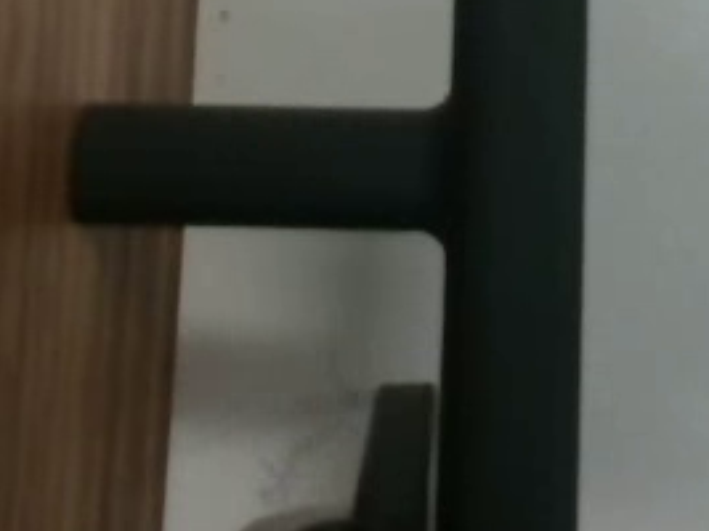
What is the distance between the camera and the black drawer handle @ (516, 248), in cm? 14.0cm
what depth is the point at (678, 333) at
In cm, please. 23.6cm
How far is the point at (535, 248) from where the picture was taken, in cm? 14.0cm
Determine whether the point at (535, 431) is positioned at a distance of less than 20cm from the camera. Yes
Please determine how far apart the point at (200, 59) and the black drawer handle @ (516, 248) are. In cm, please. 11.8cm
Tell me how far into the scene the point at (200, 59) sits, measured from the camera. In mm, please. 248mm
